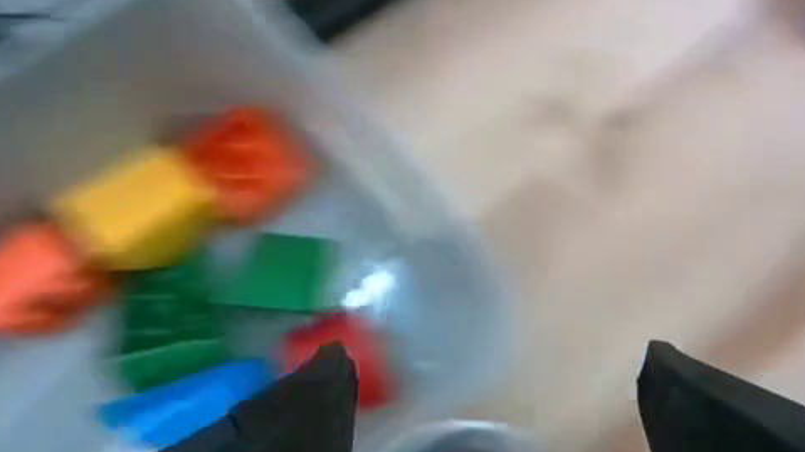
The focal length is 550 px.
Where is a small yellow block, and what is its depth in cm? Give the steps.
Location: (135, 214)
Edges: (84, 249), (196, 178)
Span in pixels = √((196 - 84)² + (249 - 178)²) = 133 px
Actual span ≈ 4.2 cm
Distance = focal length · actual span / span in pixels = 550 · 4.2 / 133 = 17.4 cm
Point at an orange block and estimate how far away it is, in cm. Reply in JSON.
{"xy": [21, 289], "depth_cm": 16.6}
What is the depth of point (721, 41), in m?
0.260
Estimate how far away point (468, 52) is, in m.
0.238
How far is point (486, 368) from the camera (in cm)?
21.9
